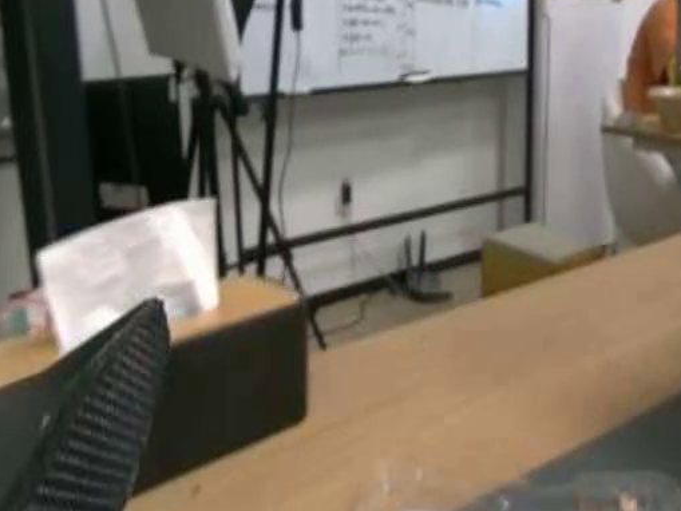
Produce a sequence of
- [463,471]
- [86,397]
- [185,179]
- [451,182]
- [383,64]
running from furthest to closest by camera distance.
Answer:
[451,182], [383,64], [185,179], [463,471], [86,397]

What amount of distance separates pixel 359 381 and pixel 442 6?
2356 millimetres

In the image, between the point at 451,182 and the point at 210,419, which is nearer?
the point at 210,419

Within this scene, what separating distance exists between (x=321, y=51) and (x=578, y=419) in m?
2.108

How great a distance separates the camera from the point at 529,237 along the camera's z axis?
2.207 meters

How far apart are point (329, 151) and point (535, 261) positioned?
1067 millimetres

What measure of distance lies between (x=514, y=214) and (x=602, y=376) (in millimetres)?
2916

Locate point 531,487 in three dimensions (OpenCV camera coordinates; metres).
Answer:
(0.128, 0.116, 0.429)

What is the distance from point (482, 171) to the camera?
3.319 metres

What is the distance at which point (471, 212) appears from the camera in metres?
3.278

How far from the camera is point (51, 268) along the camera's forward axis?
45.8 cm

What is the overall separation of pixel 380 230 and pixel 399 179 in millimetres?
201

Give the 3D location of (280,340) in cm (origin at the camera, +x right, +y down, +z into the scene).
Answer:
(-4.6, 4.9, 50.7)

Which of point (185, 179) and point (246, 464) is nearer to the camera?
point (246, 464)

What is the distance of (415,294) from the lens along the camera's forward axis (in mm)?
3030

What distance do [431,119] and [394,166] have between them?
26.4 centimetres

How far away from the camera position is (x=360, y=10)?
2.538 m

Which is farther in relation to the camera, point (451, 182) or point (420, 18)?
point (451, 182)

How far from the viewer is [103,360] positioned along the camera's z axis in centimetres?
10.1

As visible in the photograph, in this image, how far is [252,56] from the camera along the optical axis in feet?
7.687

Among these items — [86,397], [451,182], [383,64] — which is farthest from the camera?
[451,182]

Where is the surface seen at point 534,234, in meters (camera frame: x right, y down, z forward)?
(0.678, -0.054, 2.235)

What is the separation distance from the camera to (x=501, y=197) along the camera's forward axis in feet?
10.799
